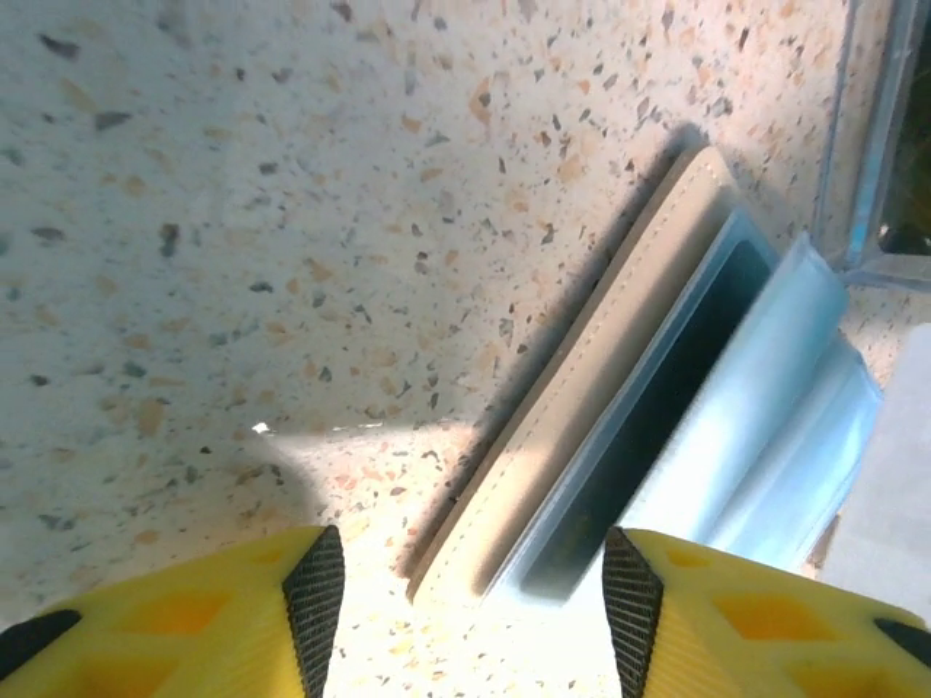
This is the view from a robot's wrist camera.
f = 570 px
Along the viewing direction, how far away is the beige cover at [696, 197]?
~4.4 inches

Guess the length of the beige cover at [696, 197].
~4.2 inches

